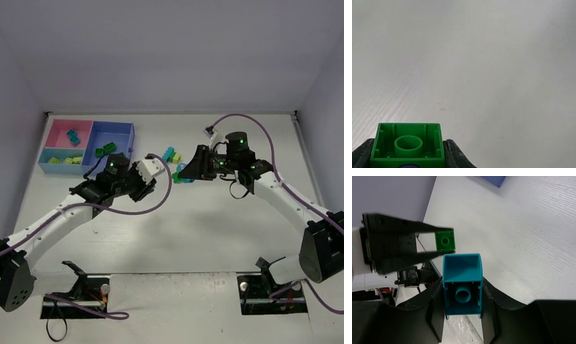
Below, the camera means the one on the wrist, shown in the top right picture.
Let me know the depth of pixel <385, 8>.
The depth is 31.7 cm.

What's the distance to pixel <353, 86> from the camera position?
Somewhere near 30.0 cm.

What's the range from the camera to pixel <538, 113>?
Estimated at 29.4 cm.

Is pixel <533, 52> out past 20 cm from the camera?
yes

